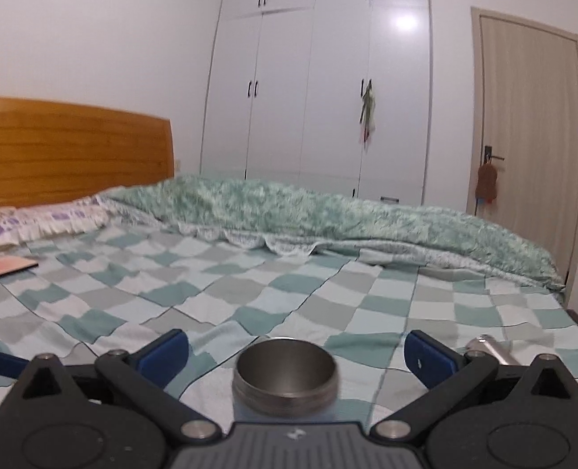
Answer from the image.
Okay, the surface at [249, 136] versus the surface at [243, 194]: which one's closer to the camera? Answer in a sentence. Pretty sure it's the surface at [243, 194].
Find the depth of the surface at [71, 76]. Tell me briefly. Maybe 140 cm.
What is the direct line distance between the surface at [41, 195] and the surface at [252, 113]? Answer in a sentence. It comes to 165 cm.
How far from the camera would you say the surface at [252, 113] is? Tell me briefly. 243 cm.
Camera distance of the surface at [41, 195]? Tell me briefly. Around 126 cm.
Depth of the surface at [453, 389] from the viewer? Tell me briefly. Estimated at 7 cm.
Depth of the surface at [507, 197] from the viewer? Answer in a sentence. I'd say 184 cm.
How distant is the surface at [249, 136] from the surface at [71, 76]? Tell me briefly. Around 141 cm.
